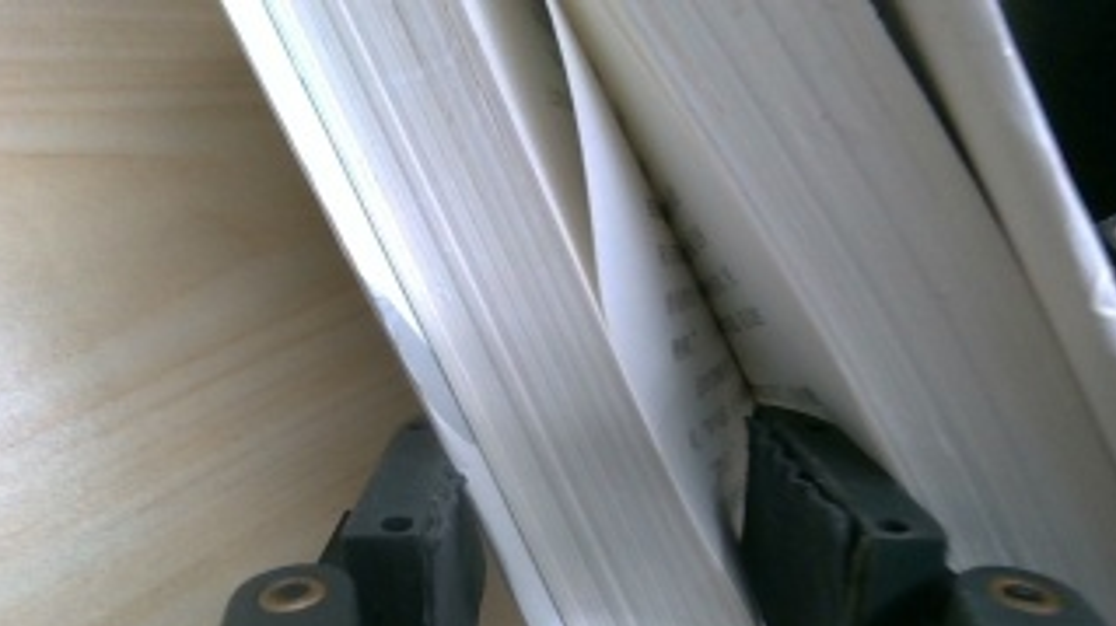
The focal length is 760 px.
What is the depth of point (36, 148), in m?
0.122
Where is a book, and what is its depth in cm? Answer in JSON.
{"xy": [851, 295], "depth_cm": 8.5}
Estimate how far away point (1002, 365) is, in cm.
8.1
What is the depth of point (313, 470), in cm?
13.9
